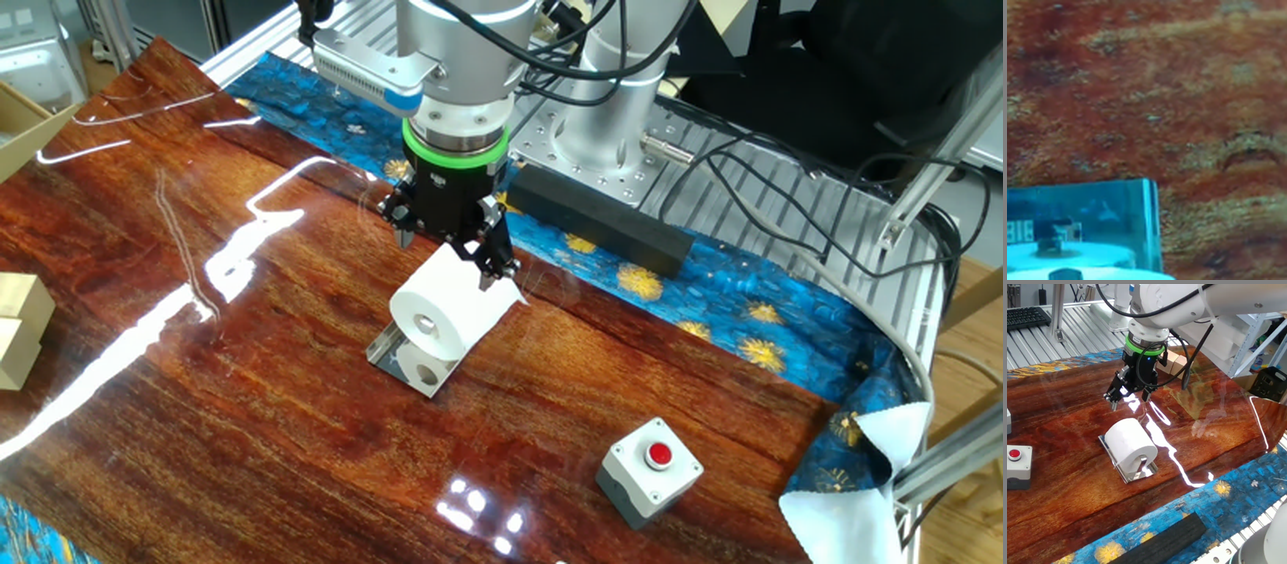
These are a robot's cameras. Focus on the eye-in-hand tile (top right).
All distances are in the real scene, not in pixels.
distance from the point at (1216,246) to the point at (1210,12) is roughly 14.2 centimetres
The point at (1153,182) has a depth from the camera of 44.2 centimetres.
Looking through the camera, the point at (1210,12) is about 45.4 centimetres away.
The point at (1048,229) sits 43.5 centimetres from the camera.
In this image, the depth of the point at (1112,122) is roughly 44.7 centimetres.
Looking through the camera, the point at (1216,246) is about 45.6 centimetres away.
The distance separating the point at (1137,12) and the point at (1112,122) is roughly 6.8 centimetres.
